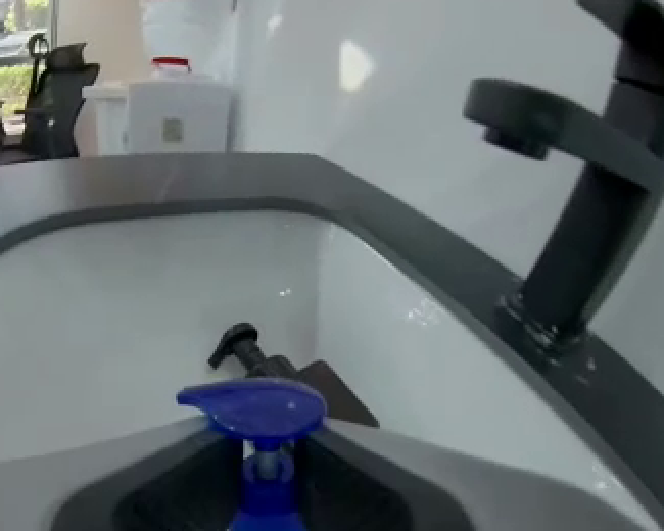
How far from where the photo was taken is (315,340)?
291mm

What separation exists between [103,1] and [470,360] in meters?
3.340

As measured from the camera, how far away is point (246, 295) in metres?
0.273

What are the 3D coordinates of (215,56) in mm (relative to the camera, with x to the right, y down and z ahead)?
(-295, -575, 698)

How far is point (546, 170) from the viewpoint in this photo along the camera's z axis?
0.754 feet

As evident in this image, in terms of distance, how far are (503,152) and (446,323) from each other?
0.167 metres

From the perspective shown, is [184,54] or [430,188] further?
[184,54]

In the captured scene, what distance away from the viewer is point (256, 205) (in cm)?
27.9

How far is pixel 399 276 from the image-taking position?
9.17 inches

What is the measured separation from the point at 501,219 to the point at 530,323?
0.120 meters

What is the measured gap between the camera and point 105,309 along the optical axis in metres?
0.203

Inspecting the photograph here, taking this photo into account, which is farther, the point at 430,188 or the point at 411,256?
the point at 430,188

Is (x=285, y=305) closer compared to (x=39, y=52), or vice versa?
(x=285, y=305)

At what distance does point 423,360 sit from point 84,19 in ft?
10.830

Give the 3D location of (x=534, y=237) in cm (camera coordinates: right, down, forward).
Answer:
(17.1, -2.2, 24.7)

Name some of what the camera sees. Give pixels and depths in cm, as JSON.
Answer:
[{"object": "blue-capped bottle", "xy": [262, 523], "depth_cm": 9.1}]

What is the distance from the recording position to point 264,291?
11.09 inches

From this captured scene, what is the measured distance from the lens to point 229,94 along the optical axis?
2.408ft
